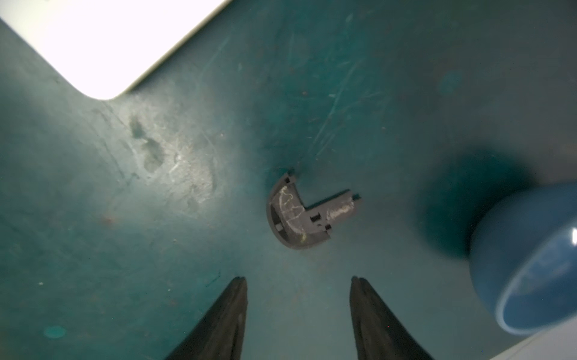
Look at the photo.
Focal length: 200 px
Give the distance from the end effector fingertips to the blue bowl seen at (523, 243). Answer in centimetres.
Roughly 16.2 cm.
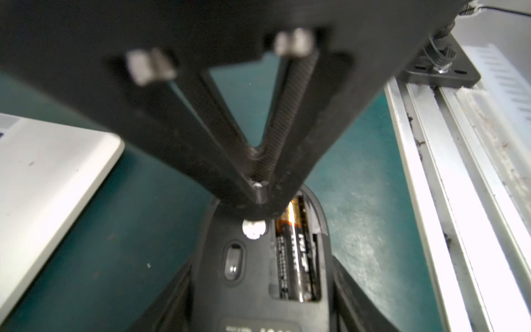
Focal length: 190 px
Give the distance from the end effector fingertips to the silver laptop. Answer in centimetres.
Roughly 14.9 cm.
